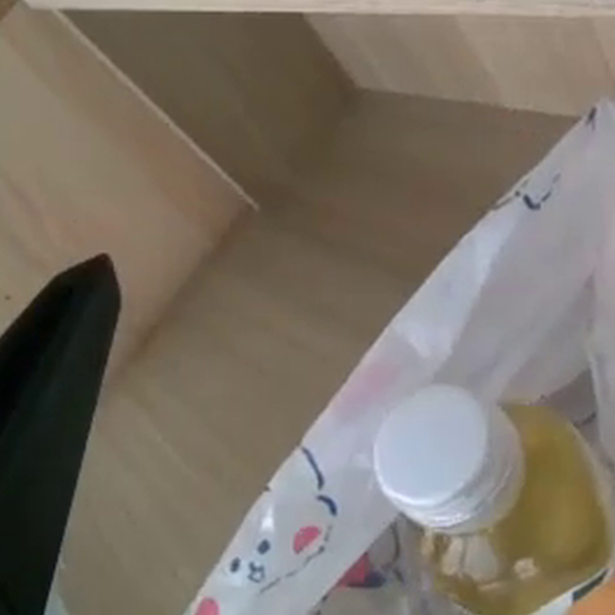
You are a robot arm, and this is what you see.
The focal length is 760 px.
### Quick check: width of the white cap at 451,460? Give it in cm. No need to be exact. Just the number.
4

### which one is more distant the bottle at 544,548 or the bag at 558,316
bag

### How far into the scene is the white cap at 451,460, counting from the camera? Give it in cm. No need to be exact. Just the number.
20

